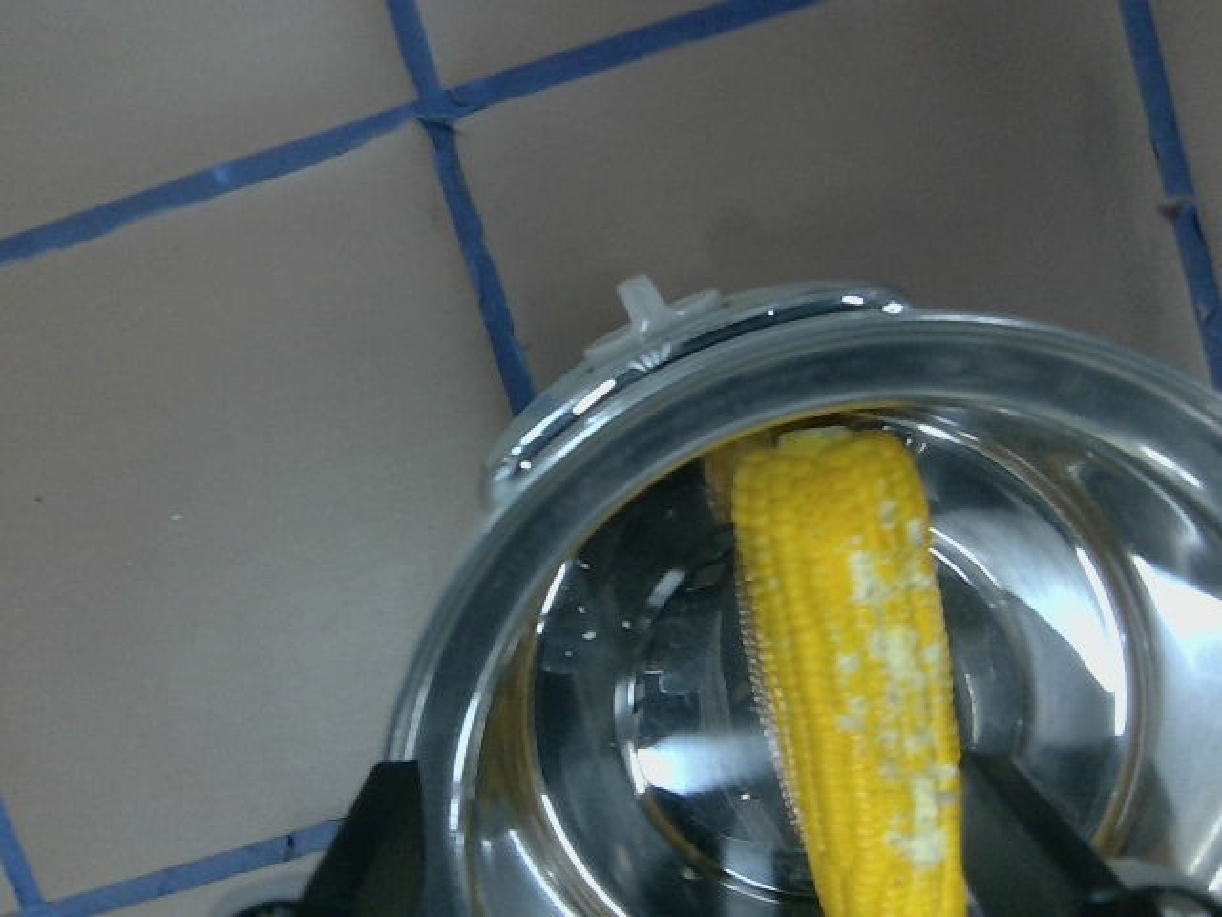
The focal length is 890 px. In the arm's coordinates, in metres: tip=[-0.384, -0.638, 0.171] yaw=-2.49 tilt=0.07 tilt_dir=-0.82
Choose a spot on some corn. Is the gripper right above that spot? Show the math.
Corn: pixel (842, 610)
Spot straight below the gripper: (661, 625)
Gap right in the image: about 0.046 m
Gap up in the image: about 0.014 m
Image right, in the arm's axes = (cos(yaw), sin(yaw)) = (cos(-2.49), sin(-2.49)) = (-0.795, -0.606)
Image up, in the arm's axes = (-sin(yaw), cos(yaw)) = (0.606, -0.795)
Move = gap right * image right + gap up * image up = 0.046 * (-0.795, -0.606) + 0.014 * (0.606, -0.795) = (-0.028, -0.039) m
Goal = tip + move = (-0.384, -0.638) + (-0.028, -0.039) = (-0.412, -0.677) m
Length of the move = sqrt((-0.028)^2 + (-0.039)^2) = 0.048 m
Lined up (within 0.02 m)? 0.048 >= 0.02, so no
